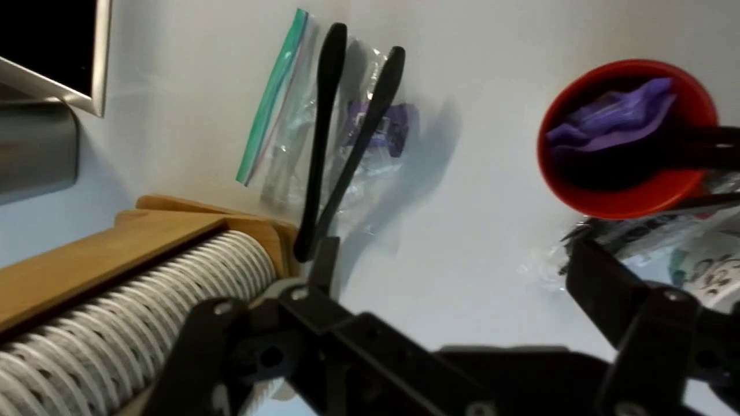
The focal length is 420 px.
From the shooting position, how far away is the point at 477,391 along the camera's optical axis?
73mm

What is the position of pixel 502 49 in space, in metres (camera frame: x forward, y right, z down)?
(0.338, 0.103, -0.127)

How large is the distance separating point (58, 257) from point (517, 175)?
38.6 centimetres

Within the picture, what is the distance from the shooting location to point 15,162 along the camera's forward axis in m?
0.462

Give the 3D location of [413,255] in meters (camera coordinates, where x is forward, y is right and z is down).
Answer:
(0.416, 0.040, 0.045)

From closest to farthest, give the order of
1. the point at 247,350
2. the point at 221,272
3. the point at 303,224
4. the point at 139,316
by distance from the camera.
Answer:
the point at 247,350 → the point at 139,316 → the point at 221,272 → the point at 303,224

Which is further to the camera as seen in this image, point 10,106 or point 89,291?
point 10,106

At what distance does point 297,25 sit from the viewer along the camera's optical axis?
38.1 centimetres

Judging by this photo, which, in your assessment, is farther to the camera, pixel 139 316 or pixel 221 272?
pixel 221 272

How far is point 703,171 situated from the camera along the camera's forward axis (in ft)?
0.741

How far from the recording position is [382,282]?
43.8 centimetres

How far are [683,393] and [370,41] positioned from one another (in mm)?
349

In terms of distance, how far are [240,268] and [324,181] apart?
0.377ft

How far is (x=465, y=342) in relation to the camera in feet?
1.402

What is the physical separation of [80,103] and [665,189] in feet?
1.921

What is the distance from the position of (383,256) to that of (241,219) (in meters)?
0.148

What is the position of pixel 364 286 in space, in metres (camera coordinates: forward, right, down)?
(0.446, -0.009, 0.081)

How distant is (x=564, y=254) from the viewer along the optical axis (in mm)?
364

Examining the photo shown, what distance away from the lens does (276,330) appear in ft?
0.367

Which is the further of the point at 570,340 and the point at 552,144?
the point at 570,340

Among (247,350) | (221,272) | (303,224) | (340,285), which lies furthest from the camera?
(340,285)

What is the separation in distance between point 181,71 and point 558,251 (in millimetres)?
410

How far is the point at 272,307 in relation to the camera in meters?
0.117
